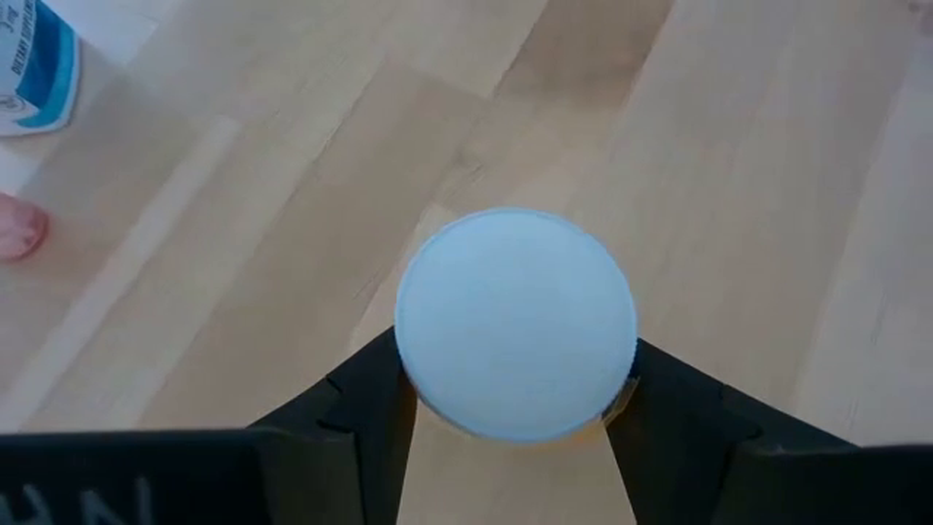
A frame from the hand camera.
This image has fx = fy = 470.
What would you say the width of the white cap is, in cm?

4.5 centimetres

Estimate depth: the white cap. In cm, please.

8.7 centimetres

